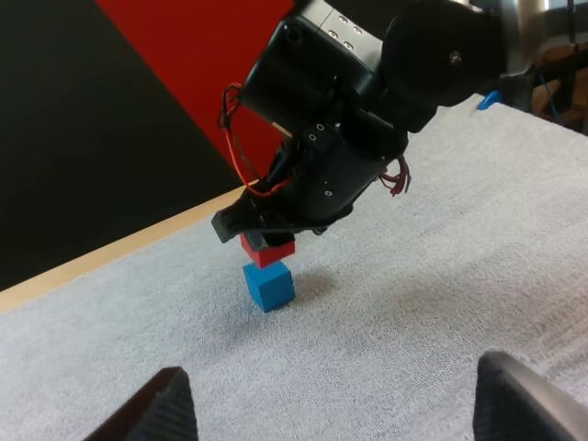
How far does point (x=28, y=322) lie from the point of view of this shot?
I'd say 65.9 cm.
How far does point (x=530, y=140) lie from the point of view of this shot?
I'd say 81.2 cm.
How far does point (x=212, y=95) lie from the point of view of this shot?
I'd say 106.9 cm.
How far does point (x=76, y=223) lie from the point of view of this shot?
I'd say 105.6 cm.
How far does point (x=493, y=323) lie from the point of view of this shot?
I'd say 55.7 cm.
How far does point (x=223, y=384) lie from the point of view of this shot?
I'd say 54.5 cm.
